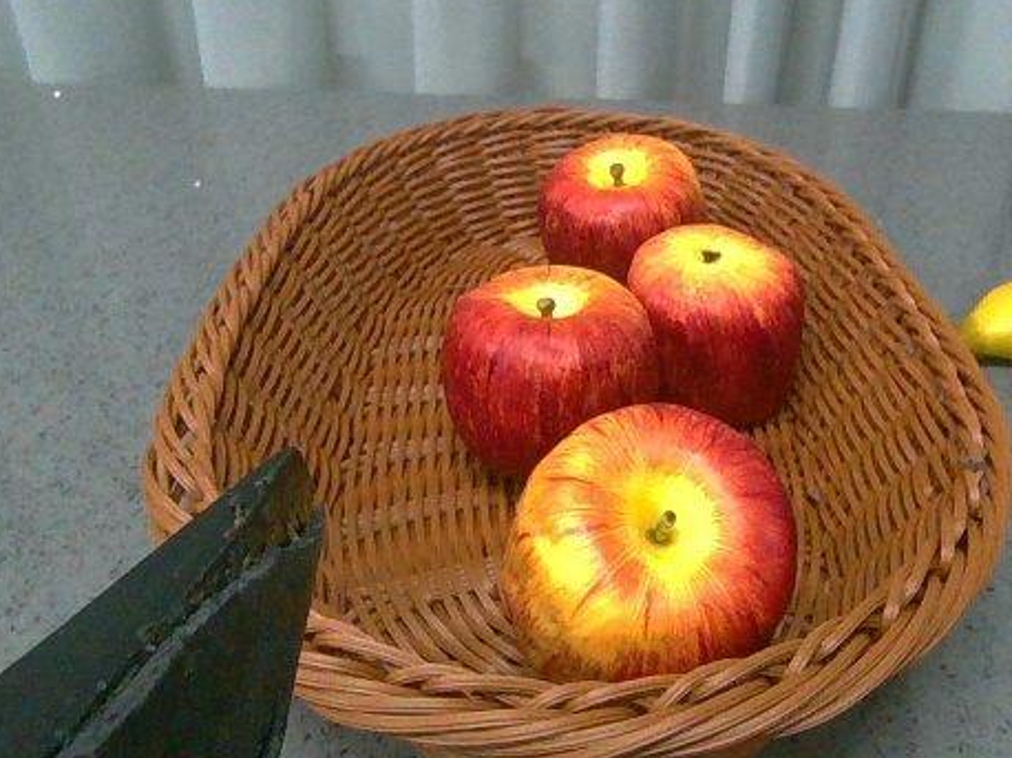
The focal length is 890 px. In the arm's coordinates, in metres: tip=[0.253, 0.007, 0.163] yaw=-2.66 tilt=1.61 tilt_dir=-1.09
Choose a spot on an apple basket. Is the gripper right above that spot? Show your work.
Apple basket: at (310, 356)
Where the gripper would land: below the picture
Error right in the picture ≈ -0.104 m
Error up in the picture ≈ 0.189 m
Picture right, in the arm's axes = (cos(yaw), sin(yaw)) = (cos(-2.66), sin(-2.66)) = (-0.886, -0.463)
Picture up, in the arm's axes = (-sin(yaw), cos(yaw)) = (0.463, -0.886)
Move = error right · picture right + error up · picture up = -0.104 · (-0.886, -0.463) + 0.189 · (0.463, -0.886) = (0.180, -0.119) m
Goal = tip + move = (0.253, 0.007) + (0.180, -0.119) = (0.433, -0.112) m
Length of the move = √(0.180² + (-0.119)²) = 0.216 m
Lined up (within 0.02 m)? 0.216 ≥ 0.02, so no
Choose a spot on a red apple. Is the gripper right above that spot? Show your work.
Red apple: at (624, 186)
Where the gripper would land: below the picture
Error right in the picture ≈ 0.010 m
Error up in the picture ≈ 0.250 m
Picture right, in the arm's axes = (cos(yaw), sin(yaw)) = (cos(-2.66), sin(-2.66)) = (-0.886, -0.463)
Picture up, in the arm's axes = (-sin(yaw), cos(yaw)) = (0.463, -0.886)
Move = error right · picture right + error up · picture up = 0.010 · (-0.886, -0.463) + 0.250 · (0.463, -0.886) = (0.107, -0.226) m
Goal = tip + move = (0.253, 0.007) + (0.107, -0.226) = (0.360, -0.219) m
Length of the move = √(0.107² + (-0.226)²) = 0.250 m
Lined up (within 0.02 m)? 0.250 ≥ 0.02, so no
